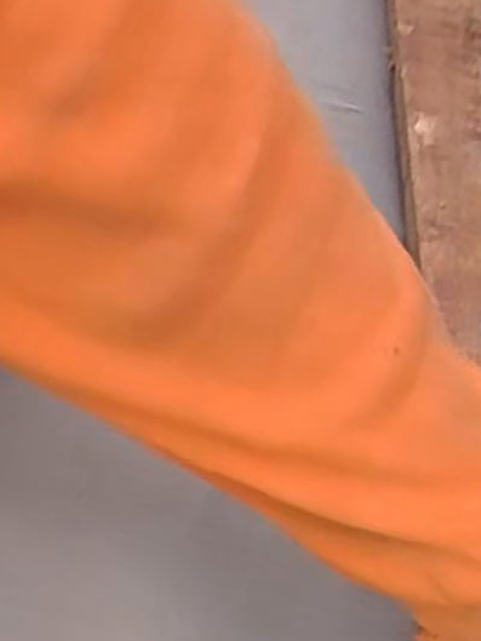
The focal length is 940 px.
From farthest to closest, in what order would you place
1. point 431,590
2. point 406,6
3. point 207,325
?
point 406,6
point 431,590
point 207,325

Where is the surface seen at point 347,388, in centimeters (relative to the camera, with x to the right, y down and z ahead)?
(2.3, 1.5, 20.0)

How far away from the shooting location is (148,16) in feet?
0.542

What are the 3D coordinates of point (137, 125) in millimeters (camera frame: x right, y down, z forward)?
(-17, -33, 170)

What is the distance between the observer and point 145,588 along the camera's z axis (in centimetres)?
41.3

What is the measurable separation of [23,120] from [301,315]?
2.47 inches

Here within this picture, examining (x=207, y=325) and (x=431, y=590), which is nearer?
(x=207, y=325)

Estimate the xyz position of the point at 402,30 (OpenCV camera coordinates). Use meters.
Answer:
(0.078, -0.136, 0.464)

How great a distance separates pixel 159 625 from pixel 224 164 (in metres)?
0.284

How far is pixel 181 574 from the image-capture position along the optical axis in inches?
16.31

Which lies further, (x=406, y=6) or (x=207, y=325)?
(x=406, y=6)

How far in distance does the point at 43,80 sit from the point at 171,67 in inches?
0.84

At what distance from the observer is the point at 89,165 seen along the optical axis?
170 mm

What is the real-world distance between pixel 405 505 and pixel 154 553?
22.8 cm

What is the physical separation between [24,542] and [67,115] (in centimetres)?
30.0

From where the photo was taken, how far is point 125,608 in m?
0.411

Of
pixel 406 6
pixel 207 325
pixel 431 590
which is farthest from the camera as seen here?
pixel 406 6

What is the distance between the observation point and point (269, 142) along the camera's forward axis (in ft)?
0.587

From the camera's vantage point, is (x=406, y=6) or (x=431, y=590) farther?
(x=406, y=6)

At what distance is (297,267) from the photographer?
0.617ft

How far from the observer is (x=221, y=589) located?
0.410m

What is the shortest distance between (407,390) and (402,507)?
28 millimetres

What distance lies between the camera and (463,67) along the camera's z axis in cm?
44.9
